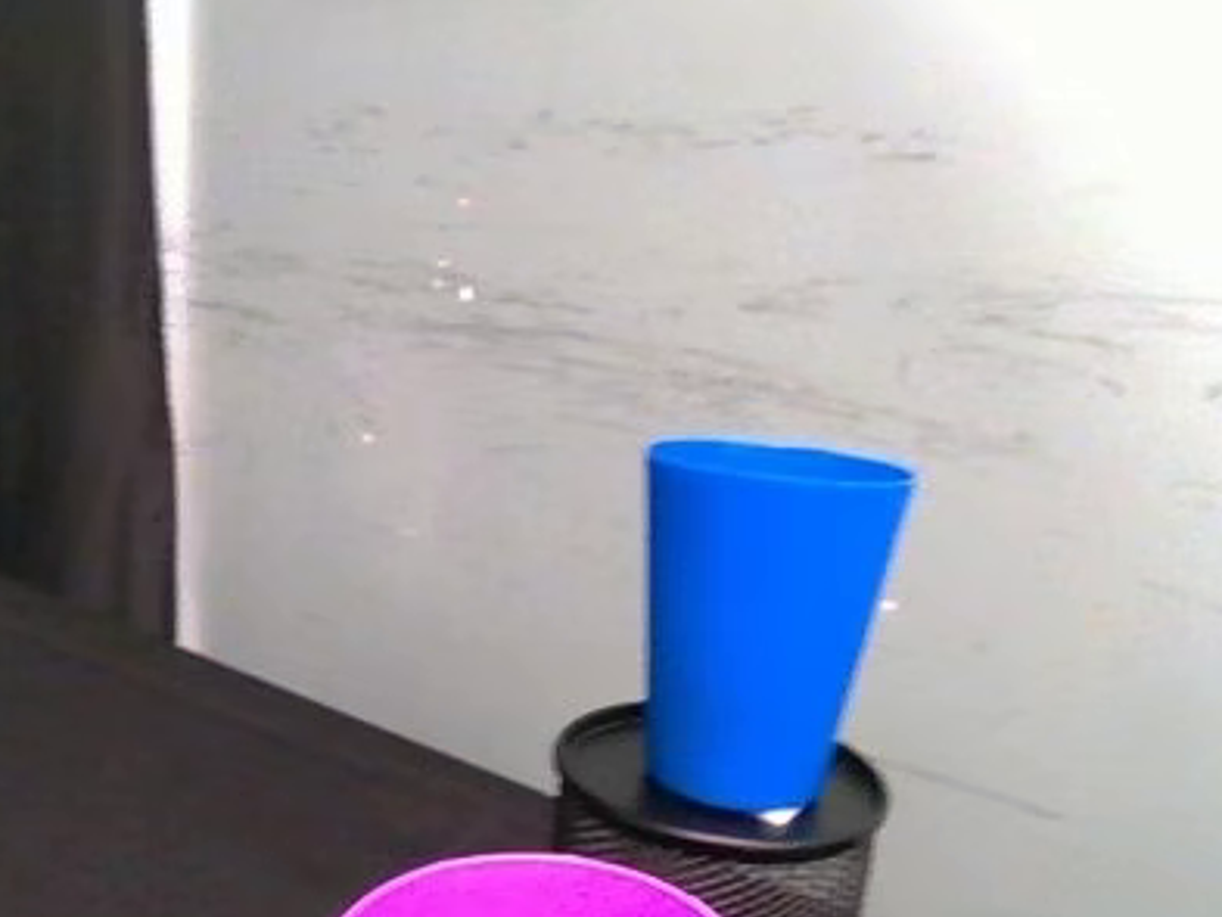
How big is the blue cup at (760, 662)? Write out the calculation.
True size ≈ 9.4 cm
Opposite edges: (746, 809), (782, 450)
Size in the image = √((782 − 746)² + (809 − 450)²) = 361 px
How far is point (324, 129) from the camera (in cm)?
91.0
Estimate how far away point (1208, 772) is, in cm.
60.2
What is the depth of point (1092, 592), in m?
0.619
